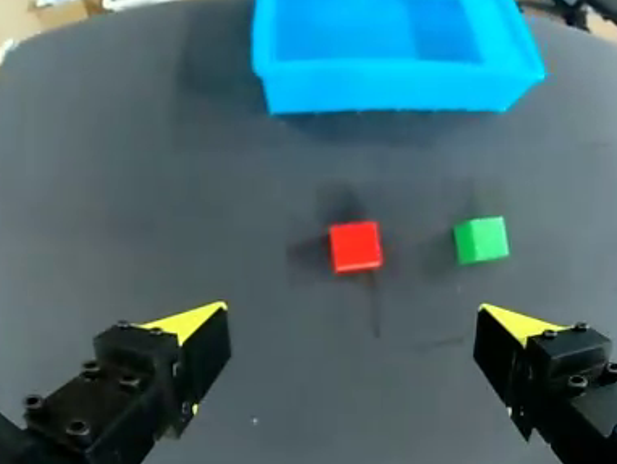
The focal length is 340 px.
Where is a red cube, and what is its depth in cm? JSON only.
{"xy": [357, 240], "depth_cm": 22.4}
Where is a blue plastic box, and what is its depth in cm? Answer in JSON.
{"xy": [367, 21], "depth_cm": 31.5}
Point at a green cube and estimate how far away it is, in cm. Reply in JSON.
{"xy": [483, 241], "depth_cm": 23.5}
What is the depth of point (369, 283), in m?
0.24
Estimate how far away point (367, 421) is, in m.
0.21
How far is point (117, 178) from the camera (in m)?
0.24
